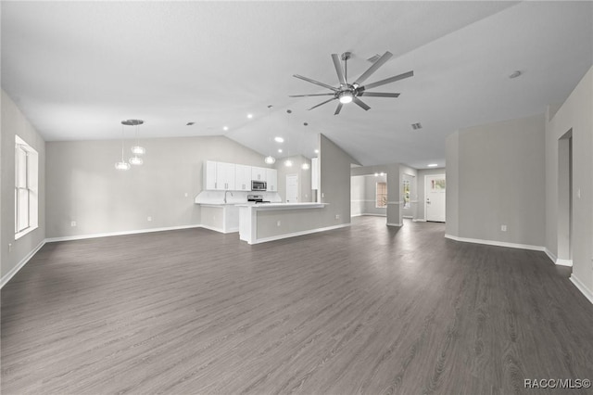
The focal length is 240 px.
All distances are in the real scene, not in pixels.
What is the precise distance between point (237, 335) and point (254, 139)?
7452 millimetres

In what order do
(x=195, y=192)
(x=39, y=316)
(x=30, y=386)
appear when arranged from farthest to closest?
(x=195, y=192) → (x=39, y=316) → (x=30, y=386)

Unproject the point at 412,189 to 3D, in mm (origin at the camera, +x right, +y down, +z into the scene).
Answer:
(5167, -350, 10742)

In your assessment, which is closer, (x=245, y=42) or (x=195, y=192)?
(x=245, y=42)

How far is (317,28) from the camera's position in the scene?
248cm

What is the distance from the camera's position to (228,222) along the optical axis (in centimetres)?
726

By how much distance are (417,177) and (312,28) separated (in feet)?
32.2

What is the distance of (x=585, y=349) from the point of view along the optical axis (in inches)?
69.6

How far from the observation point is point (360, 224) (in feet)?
29.8

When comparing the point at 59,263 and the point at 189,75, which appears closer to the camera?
the point at 189,75

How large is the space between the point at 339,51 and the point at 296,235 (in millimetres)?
4729

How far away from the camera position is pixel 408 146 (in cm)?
727

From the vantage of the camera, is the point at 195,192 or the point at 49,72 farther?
the point at 195,192

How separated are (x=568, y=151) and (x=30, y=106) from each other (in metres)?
8.19

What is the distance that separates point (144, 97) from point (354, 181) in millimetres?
10799

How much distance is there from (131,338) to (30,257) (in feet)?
13.8

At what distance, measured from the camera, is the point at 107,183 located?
668 cm

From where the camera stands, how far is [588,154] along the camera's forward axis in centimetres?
268

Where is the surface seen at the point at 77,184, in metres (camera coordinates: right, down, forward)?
(-5.66, -0.32, 6.25)

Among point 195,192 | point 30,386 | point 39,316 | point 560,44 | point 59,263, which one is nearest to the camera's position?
point 30,386

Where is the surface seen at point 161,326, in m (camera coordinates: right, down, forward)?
(-1.16, 1.11, 2.08)

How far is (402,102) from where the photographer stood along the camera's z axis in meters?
4.92

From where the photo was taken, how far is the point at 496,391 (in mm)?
1380
